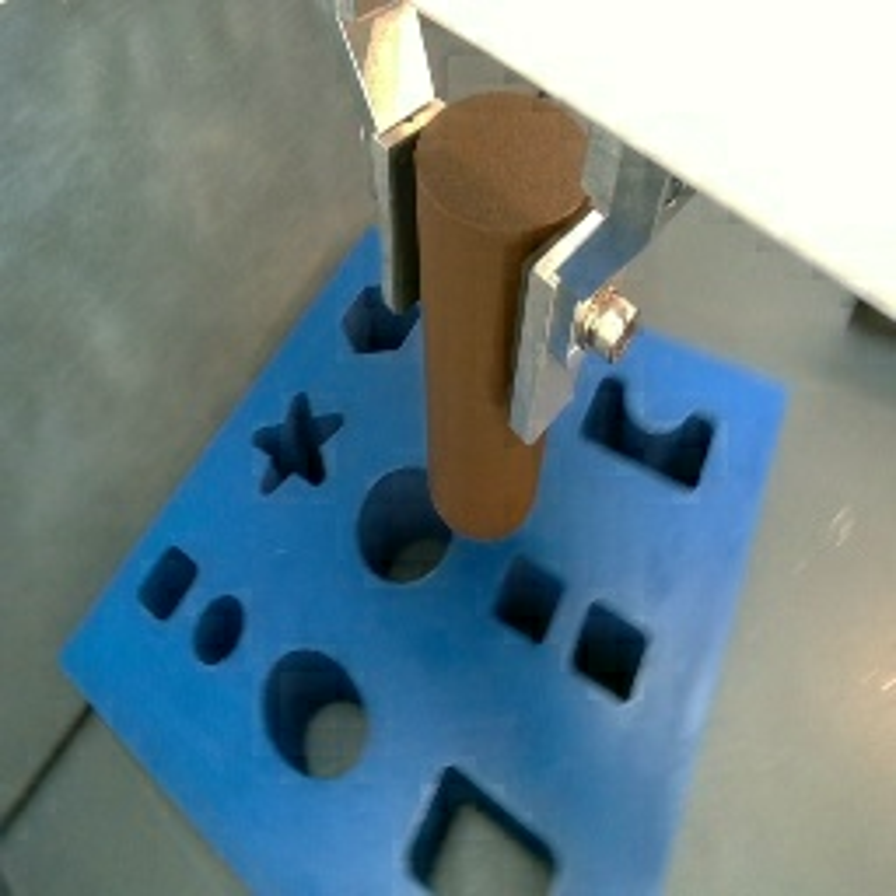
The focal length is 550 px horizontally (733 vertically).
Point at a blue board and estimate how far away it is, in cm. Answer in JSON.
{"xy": [554, 680], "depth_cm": 19.4}
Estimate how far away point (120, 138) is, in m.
0.286
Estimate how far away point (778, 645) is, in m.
0.235
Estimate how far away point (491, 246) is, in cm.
11.9
